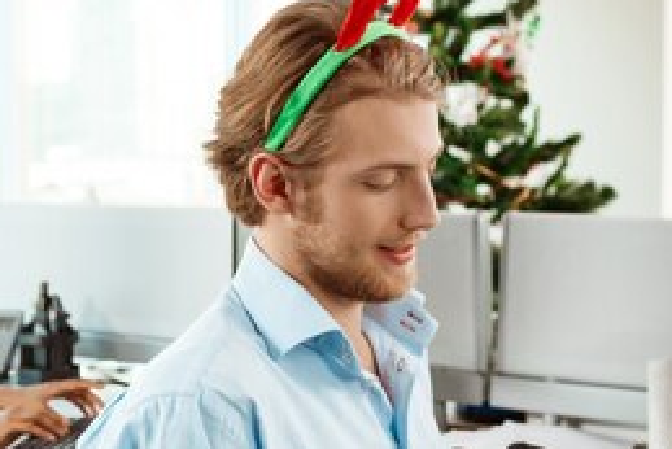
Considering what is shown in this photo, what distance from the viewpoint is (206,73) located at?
559 cm

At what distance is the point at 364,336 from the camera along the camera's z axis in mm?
1749

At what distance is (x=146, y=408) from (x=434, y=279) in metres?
1.65

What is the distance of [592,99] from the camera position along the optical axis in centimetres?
586

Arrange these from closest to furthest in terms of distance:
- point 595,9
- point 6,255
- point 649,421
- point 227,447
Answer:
point 227,447 → point 649,421 → point 6,255 → point 595,9

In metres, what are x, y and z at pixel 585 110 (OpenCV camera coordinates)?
(0.86, -0.40, 5.87)

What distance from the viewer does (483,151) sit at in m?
4.05

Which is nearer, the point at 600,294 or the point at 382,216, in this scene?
the point at 382,216

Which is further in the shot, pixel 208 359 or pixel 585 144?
pixel 585 144

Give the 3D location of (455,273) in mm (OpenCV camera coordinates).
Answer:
(216, 91, 3022)

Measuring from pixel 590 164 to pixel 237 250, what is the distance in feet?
9.19

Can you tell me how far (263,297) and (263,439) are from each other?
0.16 meters

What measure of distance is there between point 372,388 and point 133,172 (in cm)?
369

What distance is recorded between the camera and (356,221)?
1.57 meters

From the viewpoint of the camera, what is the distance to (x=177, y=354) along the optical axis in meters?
1.52

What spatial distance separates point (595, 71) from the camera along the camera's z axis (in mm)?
5854

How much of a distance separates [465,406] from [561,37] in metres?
3.01

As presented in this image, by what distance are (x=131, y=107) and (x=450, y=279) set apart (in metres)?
2.41

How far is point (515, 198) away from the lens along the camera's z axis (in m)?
4.09

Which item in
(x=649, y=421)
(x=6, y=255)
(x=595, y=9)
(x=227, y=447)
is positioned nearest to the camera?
(x=227, y=447)

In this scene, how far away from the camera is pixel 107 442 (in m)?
1.45

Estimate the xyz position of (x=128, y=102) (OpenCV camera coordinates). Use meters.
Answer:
(-0.66, -0.39, 5.23)

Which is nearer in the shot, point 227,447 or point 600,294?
point 227,447
